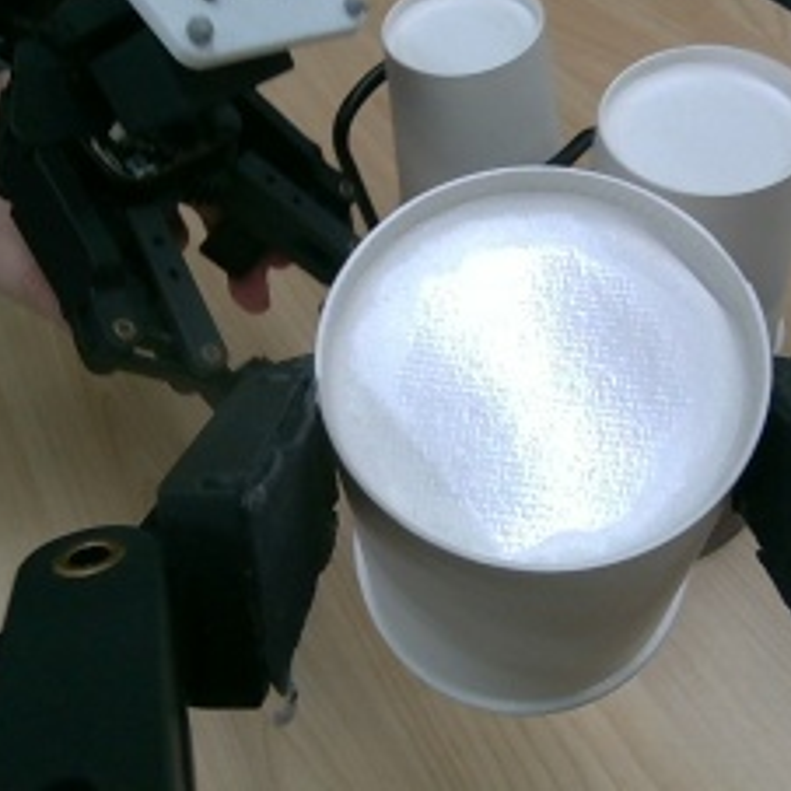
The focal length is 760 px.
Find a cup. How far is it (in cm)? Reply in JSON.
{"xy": [544, 344], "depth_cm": 9.1}
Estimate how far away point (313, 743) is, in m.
0.295
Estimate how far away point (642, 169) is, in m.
0.199
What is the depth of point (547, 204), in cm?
10.0
